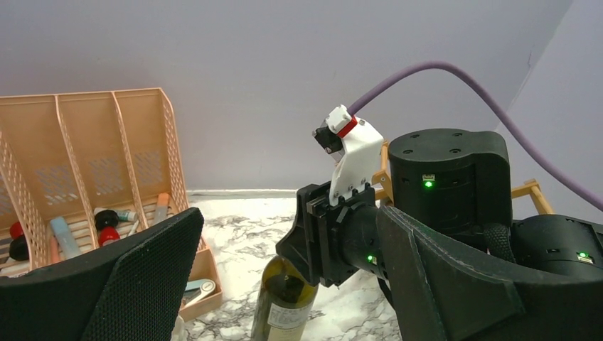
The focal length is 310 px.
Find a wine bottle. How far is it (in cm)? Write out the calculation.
Location: (287, 295)
Endpoints: (258, 296), (311, 307)
Apparent size = sqrt((311 - 258)^2 + (307 - 296)^2) = 54 px
True size ≈ 6.6 cm
Depth = focal length * true size / apparent size = 310 * 6.6 / 54 = 37.9 cm
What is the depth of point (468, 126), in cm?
86.2
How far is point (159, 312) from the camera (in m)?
0.105
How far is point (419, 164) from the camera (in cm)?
18.4
